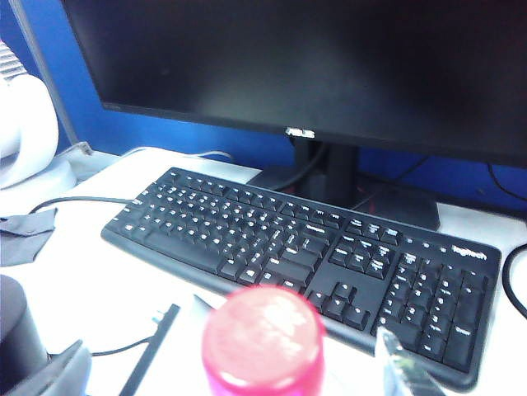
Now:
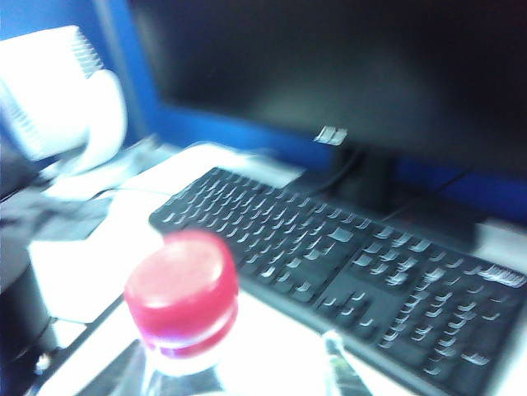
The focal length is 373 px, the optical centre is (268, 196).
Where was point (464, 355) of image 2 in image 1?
[456, 327]
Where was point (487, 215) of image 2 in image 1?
[442, 195]
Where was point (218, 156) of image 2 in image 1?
[169, 156]
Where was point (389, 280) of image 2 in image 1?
[372, 264]
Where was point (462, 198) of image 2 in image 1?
[418, 181]
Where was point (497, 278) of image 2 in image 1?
[468, 252]
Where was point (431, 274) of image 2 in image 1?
[409, 255]
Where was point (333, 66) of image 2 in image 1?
[307, 58]
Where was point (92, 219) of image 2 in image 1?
[38, 235]
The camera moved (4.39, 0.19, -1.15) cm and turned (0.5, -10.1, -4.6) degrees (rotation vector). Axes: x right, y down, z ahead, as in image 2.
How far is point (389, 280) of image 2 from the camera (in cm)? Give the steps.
Match in image 1: (372, 264)
Lens distortion: small
With the camera's turn undone = (372, 264) rotated by (-0.5, 10.1, 4.6) degrees = (441, 284)
Parallax in x = 441 − 389 = 52 px
Pixels from centre = 441 − 268 = 173 px
Depth = (focal length × move right − pixels from centre × move ahead) ÷ parallax = (373 × 4.39 − 173 × (-1.15)) ÷ 52 = (1637.47 − (-198.95)) ÷ 52 = 1836.42 ÷ 52 = 35.3 cm
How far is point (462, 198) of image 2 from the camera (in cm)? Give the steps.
Match in image 1: (418, 181)
Lens distortion: small
With the camera's turn undone = (418, 181) rotated by (-0.5, 10.1, 4.6) degrees = (502, 199)
Parallax in x = 502 − 462 = 40 px
Pixels from centre = 502 − 268 = 234 px
Depth = (focal length × move right − pixels from centre × move ahead) ÷ parallax = (373 × 4.39 − 234 × (-1.15)) ÷ 40 = (1637.47 − (-269.1)) ÷ 40 = 1906.57 ÷ 40 = 47.7 cm
